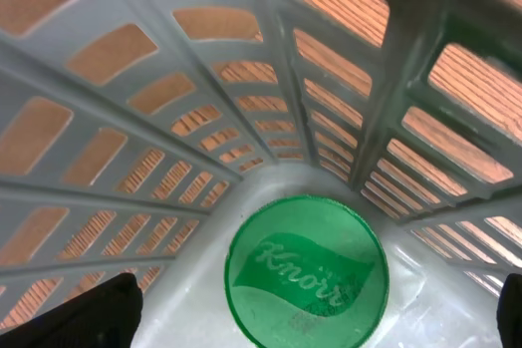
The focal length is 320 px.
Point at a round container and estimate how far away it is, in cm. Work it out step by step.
Location: (308, 274)
Edges: (225, 277), (388, 277)
Apparent size = 388 - 225 = 163 px
Real size: about 6.8 cm
Depth = focal length * real size / apparent size = 320 * 6.8 / 163 = 13.3 cm
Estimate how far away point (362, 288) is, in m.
0.130
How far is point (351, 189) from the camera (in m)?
0.201
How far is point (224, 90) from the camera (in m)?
0.125
